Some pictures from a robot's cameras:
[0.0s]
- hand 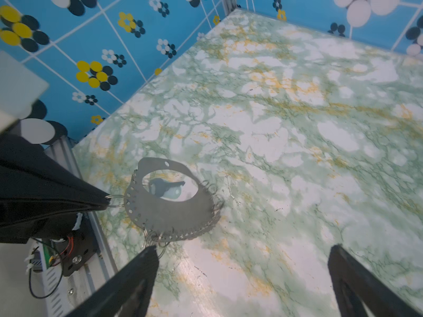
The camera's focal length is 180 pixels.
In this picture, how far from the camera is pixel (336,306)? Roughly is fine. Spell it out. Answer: Two hundred eighteen millimetres
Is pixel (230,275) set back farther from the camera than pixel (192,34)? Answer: Nope
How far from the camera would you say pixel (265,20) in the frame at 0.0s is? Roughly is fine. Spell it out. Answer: Five hundred forty-six millimetres
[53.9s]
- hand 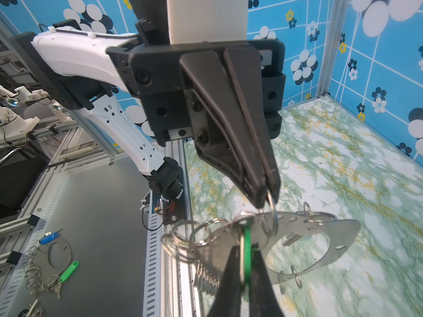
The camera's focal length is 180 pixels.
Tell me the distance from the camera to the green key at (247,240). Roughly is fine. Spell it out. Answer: Eighty-nine millimetres
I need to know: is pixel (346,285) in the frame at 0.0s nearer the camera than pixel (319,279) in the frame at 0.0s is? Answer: Yep
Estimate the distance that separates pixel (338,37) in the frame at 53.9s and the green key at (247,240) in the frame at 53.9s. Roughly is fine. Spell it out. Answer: Nine hundred fourteen millimetres
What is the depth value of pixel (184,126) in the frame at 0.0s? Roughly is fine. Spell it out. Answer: Four hundred seventy-four millimetres
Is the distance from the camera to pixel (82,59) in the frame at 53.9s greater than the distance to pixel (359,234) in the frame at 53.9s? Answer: Nope
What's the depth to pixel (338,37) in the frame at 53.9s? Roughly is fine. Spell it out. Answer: Six hundred forty-eight millimetres
